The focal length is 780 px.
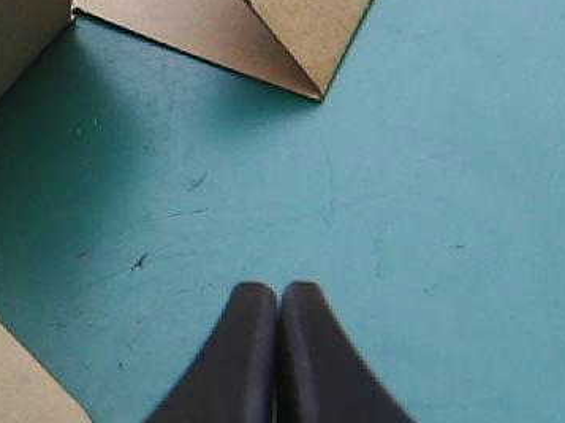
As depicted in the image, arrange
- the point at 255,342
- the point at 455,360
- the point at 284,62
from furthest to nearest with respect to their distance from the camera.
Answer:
1. the point at 284,62
2. the point at 455,360
3. the point at 255,342

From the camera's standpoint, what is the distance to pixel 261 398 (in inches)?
3.49

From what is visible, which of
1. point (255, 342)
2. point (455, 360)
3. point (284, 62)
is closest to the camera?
point (255, 342)

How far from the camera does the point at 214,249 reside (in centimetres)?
25.4

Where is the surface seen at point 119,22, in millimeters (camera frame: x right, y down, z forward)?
(-63, -72, 294)

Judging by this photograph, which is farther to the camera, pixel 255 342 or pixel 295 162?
pixel 295 162

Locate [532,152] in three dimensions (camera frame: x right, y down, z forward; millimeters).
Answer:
(87, -21, 274)

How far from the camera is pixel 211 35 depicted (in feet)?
0.961

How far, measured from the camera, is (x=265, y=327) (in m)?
0.103

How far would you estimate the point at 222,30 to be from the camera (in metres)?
0.294

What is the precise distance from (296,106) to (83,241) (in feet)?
0.289

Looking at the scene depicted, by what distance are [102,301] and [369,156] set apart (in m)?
0.102

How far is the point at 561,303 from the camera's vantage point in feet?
0.823

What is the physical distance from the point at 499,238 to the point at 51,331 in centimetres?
14.5

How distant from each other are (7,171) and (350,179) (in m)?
0.117

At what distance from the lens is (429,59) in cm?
29.1

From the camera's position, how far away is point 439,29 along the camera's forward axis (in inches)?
11.70

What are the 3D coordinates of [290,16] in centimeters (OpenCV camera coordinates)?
(0.3, -6.8, 26.9)

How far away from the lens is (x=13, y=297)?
246 mm

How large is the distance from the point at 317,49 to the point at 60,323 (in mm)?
128

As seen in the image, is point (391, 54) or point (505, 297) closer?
point (505, 297)

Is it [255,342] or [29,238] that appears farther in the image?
[29,238]

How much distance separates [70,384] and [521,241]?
148mm
